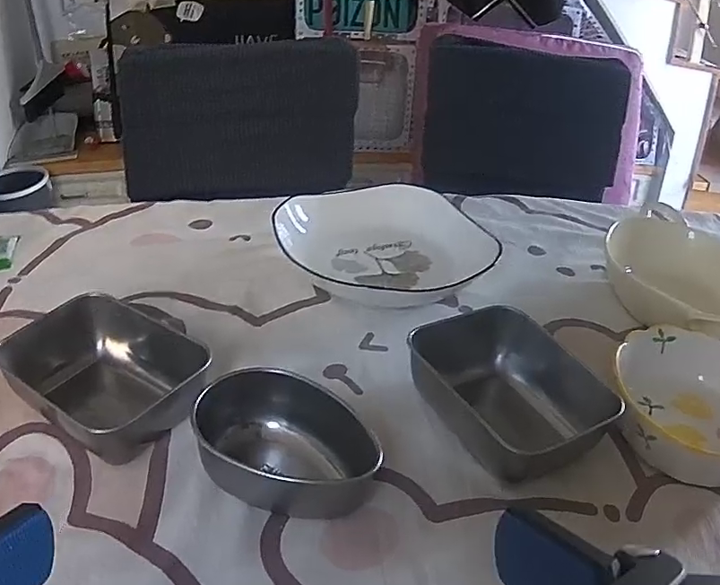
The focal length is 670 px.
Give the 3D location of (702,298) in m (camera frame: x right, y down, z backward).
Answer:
(0.347, -0.001, -0.615)

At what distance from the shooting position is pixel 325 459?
41.5 centimetres

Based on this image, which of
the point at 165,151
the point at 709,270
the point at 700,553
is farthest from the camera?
the point at 165,151

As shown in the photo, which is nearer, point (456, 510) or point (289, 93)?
point (456, 510)

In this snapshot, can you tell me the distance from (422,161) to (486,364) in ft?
2.662

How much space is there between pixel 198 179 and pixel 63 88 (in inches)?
61.88

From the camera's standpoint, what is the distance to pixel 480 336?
50.3 cm

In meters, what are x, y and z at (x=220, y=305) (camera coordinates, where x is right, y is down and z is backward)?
(-0.118, 0.011, -0.562)

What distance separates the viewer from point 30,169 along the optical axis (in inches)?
81.06

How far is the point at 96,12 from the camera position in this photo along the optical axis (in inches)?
91.02

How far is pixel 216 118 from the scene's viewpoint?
41.18 inches

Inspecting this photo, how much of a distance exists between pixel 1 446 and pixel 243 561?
0.192 m

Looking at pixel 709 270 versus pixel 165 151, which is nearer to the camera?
pixel 709 270

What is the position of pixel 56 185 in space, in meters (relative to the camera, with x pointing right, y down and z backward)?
(-1.035, -0.388, -2.128)

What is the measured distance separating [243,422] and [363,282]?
21.6 centimetres

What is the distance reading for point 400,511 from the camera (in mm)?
389

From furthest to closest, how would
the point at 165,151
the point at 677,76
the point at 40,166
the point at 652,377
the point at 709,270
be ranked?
1. the point at 677,76
2. the point at 40,166
3. the point at 165,151
4. the point at 709,270
5. the point at 652,377

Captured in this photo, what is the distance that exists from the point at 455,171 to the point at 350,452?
0.932 meters

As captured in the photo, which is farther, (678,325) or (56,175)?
(56,175)

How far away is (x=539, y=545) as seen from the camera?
0.120 m

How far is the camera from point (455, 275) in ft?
2.048

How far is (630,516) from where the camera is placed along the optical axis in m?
0.396

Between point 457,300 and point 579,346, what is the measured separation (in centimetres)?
11.7
